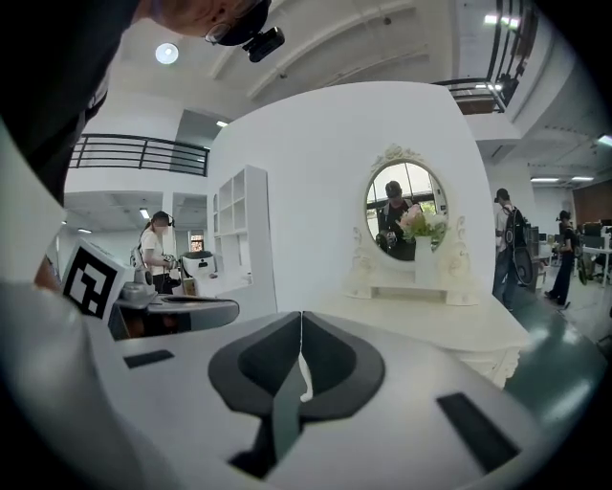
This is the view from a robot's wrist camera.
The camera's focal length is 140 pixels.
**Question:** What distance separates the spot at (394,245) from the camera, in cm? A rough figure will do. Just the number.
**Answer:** 73

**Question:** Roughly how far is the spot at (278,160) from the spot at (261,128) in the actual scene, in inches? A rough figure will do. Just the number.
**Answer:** 27

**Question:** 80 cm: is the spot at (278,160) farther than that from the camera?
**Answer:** Yes.

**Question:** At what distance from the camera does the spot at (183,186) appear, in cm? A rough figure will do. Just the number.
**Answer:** 248

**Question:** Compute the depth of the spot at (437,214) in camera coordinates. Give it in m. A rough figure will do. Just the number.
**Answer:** 0.50

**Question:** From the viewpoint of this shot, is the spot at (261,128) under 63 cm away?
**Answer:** No.

